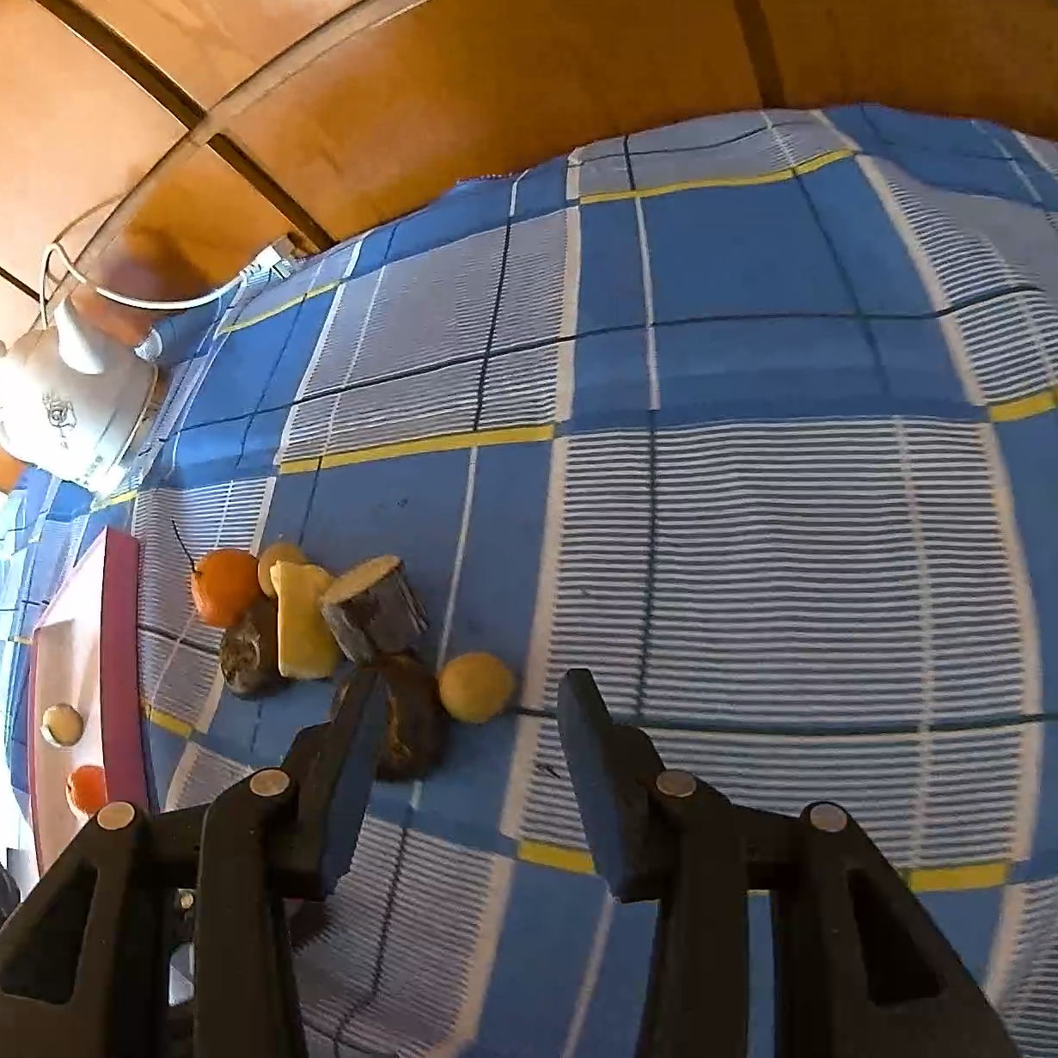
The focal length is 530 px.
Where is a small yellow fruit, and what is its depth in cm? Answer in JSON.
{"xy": [474, 683], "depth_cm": 16.6}
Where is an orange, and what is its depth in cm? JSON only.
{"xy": [88, 796], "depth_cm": 23.1}
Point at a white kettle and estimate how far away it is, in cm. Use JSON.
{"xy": [74, 392], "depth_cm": 35.9}
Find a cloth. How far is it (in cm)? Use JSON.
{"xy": [785, 423], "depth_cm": 16.0}
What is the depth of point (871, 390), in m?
0.15
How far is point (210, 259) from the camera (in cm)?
41.9
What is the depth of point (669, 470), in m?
0.18
